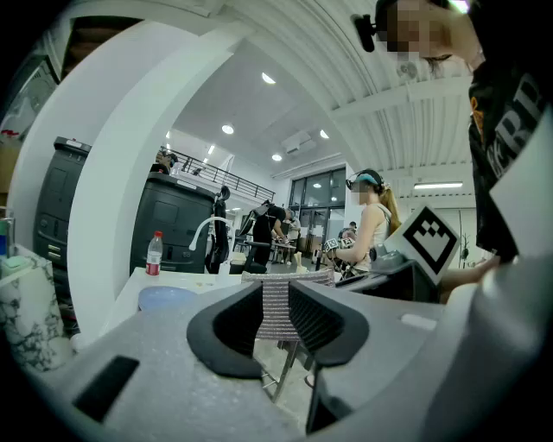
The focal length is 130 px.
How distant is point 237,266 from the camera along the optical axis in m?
1.166

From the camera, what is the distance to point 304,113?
350.0 centimetres

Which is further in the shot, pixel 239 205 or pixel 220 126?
pixel 239 205

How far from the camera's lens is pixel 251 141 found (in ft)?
17.270

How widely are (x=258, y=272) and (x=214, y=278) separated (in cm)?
62.8

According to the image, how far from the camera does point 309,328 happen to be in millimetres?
77

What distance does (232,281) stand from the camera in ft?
2.278

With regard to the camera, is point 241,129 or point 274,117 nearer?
point 274,117

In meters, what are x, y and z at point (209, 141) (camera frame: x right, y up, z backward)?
(-2.979, 3.470, -4.885)

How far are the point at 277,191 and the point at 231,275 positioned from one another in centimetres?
691.1

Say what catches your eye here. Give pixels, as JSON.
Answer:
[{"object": "scrubber", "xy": [277, 301]}]

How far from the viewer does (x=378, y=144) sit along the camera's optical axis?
5.671ft

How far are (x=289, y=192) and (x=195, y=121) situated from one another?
5.457m

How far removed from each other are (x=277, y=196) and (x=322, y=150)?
336.4 cm

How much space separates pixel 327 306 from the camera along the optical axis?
65mm

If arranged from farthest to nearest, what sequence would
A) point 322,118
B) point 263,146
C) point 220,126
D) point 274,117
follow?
1. point 263,146
2. point 220,126
3. point 274,117
4. point 322,118

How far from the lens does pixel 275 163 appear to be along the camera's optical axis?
6704mm

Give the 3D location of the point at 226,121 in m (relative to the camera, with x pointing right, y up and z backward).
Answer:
(-1.948, 3.821, -4.180)
